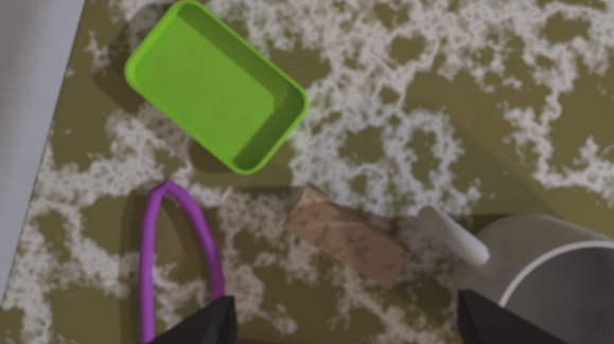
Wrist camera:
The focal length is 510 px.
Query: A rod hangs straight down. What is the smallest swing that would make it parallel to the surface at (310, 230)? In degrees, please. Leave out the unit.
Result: 90
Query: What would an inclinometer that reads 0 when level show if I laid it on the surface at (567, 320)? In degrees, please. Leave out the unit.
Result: 0
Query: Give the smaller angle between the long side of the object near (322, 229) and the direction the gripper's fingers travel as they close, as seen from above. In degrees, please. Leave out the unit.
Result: 32
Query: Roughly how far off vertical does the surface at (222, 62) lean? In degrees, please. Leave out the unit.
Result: 90
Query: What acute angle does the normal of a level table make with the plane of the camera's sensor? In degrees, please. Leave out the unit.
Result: 84
